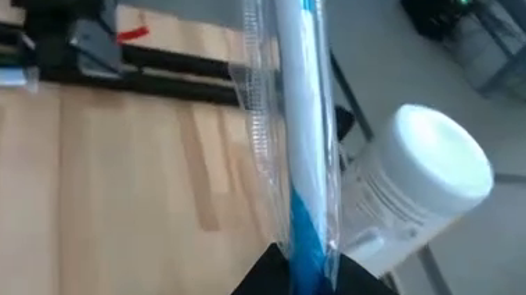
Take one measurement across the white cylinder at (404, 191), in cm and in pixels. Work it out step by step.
Actual size ≈ 9.6 cm
Opposite edges: (363, 150), (442, 229)
Size in pixels = sqrt((442 - 363)^2 + (229 - 150)^2) = 112 px
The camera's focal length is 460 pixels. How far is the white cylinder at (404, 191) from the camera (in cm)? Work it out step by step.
Depth = focal length * actual size / size in pixels = 460 * 9.6 / 112 = 39.4 cm
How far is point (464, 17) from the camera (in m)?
3.300
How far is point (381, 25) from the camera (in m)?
3.143
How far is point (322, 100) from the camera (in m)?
0.091
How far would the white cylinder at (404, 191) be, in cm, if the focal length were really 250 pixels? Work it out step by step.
Depth = focal length * actual size / size in pixels = 250 * 9.6 / 112 = 21.4 cm
